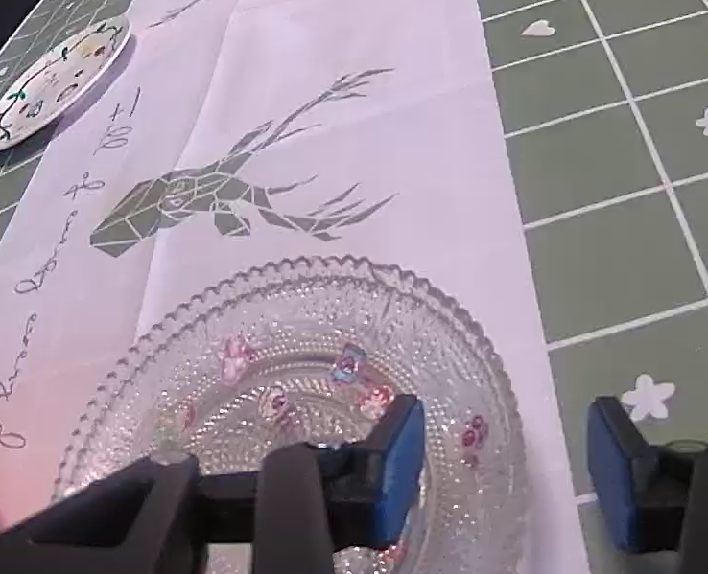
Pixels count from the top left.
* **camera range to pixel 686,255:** 19.2 centimetres
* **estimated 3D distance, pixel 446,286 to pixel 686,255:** 7.5 centimetres
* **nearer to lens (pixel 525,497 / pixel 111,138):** pixel 525,497
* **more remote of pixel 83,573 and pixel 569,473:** pixel 569,473
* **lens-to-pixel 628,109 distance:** 24.0 centimetres
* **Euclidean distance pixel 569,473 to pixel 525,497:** 1.5 centimetres
